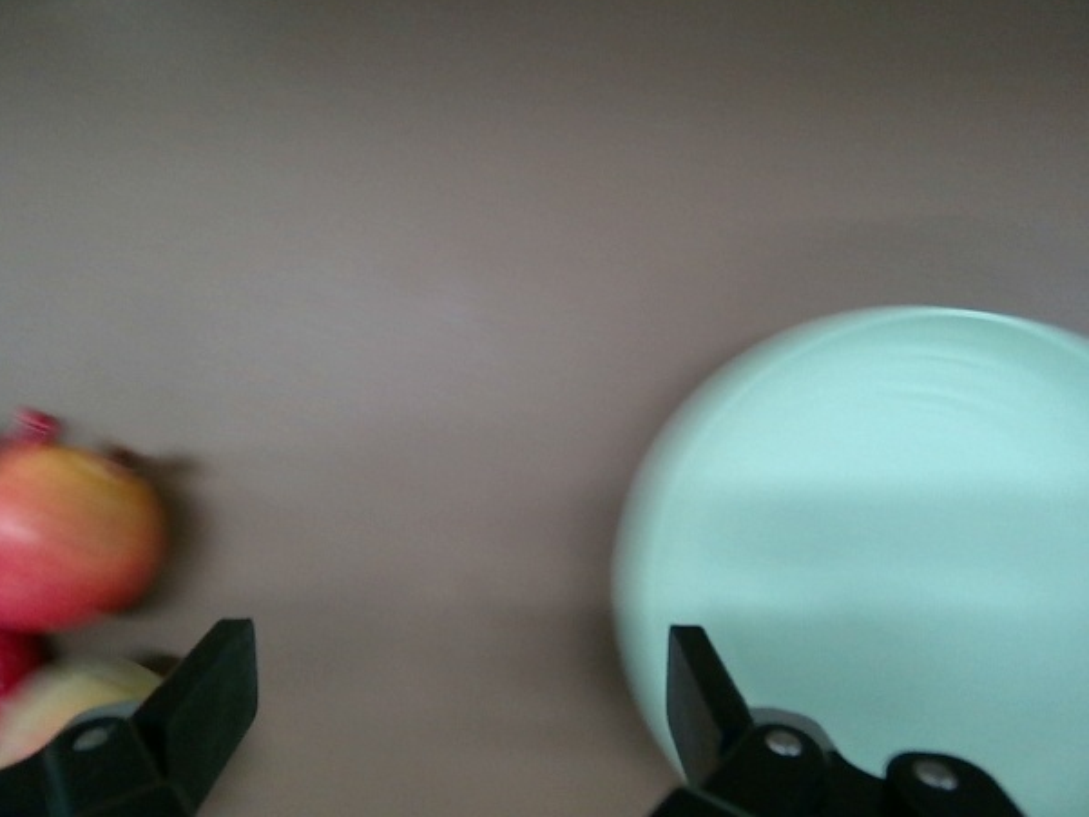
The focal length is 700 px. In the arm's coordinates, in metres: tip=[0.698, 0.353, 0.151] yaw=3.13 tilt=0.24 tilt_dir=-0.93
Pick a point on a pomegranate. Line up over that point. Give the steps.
Pomegranate: pixel (49, 537)
Where the gripper would land: (536, 541)
Offset right in the picture ~ -0.201 m
Offset up in the picture ~ 0.009 m
Picture right, in the arm's axes = (cos(yaw), sin(yaw)) = (cos(3.13), sin(3.13)) = (-1.000, 0.012)
Picture up, in the arm's axes = (-sin(yaw), cos(yaw)) = (-0.012, -1.000)
Move = offset right * picture right + offset up * picture up = -0.201 * (-1.000, 0.012) + 0.009 * (-0.012, -1.000) = (0.201, -0.011) m
Target = tip + move = (0.698, 0.353) + (0.201, -0.011) = (0.899, 0.342) m
Length of the move = sqrt(0.201**2 + (-0.011)**2) = 0.201 m
Already lined up (within 0.02 m)? 0.201 >= 0.02, so no
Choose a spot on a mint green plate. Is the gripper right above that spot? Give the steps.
Mint green plate: pixel (872, 528)
Where the gripper would land: (536, 541)
Offset right in the picture ~ 0.141 m
Offset up in the picture ~ 0.007 m
Picture right, in the arm's axes = (cos(yaw), sin(yaw)) = (cos(3.13), sin(3.13)) = (-1.000, 0.012)
Picture up, in the arm's axes = (-sin(yaw), cos(yaw)) = (-0.012, -1.000)
Move = offset right * picture right + offset up * picture up = 0.141 * (-1.000, 0.012) + 0.007 * (-0.012, -1.000) = (-0.141, -0.005) m
Target = tip + move = (0.698, 0.353) + (-0.141, -0.005) = (0.557, 0.348) m
Length of the move = sqrt((-0.141)**2 + (-0.005)**2) = 0.141 m
Lined up (within 0.02 m)? 0.141 >= 0.02, so no
